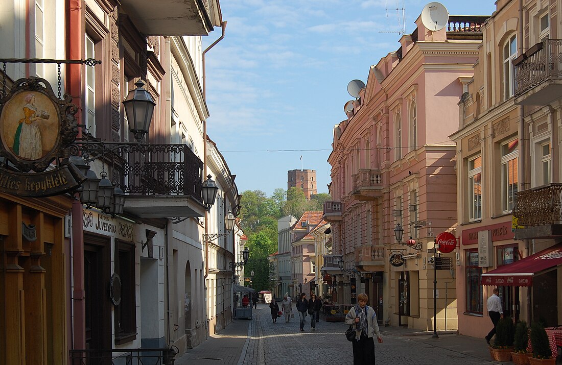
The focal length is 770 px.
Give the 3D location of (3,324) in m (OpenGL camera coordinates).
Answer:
(-3.01, -1.55, -8.33)

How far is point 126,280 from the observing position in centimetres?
1473

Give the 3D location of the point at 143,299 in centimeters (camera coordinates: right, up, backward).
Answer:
(-308, -261, -1711)

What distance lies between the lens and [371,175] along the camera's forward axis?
39.9 m

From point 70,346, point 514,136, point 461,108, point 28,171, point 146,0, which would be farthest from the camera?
point 461,108

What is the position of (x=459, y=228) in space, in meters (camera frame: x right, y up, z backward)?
(6.22, -1.60, -26.66)

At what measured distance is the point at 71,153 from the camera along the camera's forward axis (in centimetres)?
885

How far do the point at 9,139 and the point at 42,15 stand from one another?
12.6 ft

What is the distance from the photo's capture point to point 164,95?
61.3 ft

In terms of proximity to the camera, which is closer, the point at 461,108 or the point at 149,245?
the point at 149,245

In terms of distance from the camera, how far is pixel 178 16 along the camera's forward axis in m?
14.9

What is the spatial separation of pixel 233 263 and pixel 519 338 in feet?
109

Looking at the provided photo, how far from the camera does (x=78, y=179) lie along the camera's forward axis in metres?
6.89

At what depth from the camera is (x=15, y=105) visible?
705 cm

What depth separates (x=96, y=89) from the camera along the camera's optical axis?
12430mm

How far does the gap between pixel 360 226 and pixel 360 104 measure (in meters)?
7.80

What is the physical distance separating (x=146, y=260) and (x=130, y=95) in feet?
26.4

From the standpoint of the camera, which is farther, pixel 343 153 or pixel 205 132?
pixel 343 153

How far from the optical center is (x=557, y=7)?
1883 centimetres

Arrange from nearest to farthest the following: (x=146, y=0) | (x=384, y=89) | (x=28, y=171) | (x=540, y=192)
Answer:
(x=28, y=171) < (x=146, y=0) < (x=540, y=192) < (x=384, y=89)

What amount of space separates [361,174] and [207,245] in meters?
11.2

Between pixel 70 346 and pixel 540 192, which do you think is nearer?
pixel 70 346

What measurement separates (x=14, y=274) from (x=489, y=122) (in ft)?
58.2
